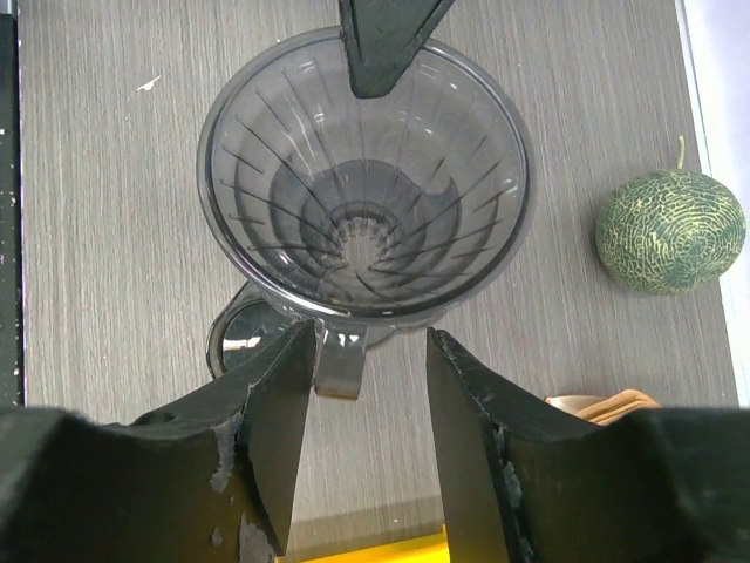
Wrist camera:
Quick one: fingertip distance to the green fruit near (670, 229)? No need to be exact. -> 14 in
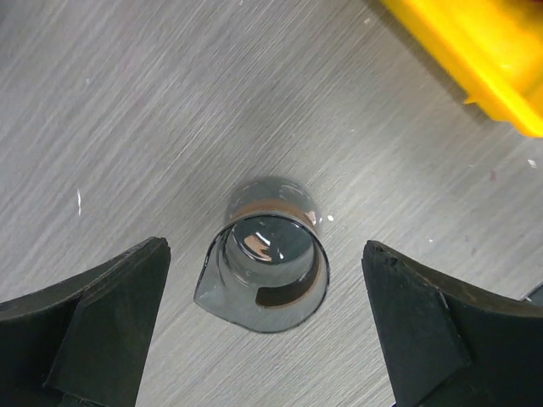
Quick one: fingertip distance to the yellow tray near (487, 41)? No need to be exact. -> 11 in
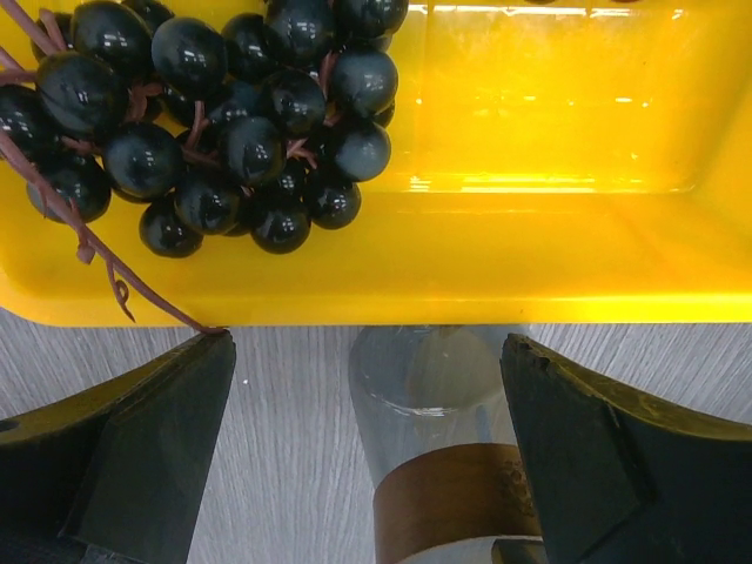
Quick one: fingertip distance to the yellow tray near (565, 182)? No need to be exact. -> 4 in
